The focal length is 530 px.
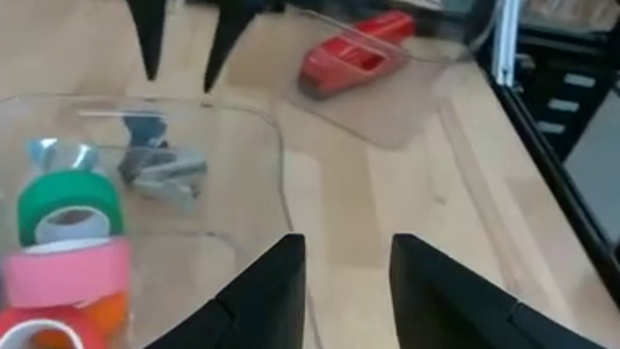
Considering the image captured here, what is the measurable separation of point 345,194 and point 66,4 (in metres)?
0.425

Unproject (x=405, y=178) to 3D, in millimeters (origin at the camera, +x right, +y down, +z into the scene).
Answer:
(88, 4, 496)

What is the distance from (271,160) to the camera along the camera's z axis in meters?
0.474

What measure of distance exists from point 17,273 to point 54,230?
0.204ft

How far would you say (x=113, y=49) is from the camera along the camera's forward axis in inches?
22.25

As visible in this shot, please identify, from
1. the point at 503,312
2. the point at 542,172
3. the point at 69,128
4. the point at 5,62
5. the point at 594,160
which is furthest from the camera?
the point at 594,160

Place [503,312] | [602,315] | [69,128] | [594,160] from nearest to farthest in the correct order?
[503,312] → [602,315] → [69,128] → [594,160]

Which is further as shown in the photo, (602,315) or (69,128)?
(69,128)

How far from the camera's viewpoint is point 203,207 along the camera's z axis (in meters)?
0.412

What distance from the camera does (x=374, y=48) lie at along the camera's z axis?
0.504m

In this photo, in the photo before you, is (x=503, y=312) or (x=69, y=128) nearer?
(x=503, y=312)

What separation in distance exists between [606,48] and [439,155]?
449mm

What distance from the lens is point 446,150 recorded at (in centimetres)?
54.6

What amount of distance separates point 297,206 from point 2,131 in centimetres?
25.4

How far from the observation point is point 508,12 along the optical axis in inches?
27.69

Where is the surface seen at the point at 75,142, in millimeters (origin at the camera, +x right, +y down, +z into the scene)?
(-194, -26, 431)

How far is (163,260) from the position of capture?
366 millimetres

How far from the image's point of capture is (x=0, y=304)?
30.3 cm

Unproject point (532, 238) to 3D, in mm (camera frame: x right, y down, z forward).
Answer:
(195, 56, 468)

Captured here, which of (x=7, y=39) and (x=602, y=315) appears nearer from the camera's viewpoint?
(x=602, y=315)

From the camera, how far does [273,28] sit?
686 mm

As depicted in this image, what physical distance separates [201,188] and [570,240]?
1.076 ft

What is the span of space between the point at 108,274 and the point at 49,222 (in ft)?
0.244
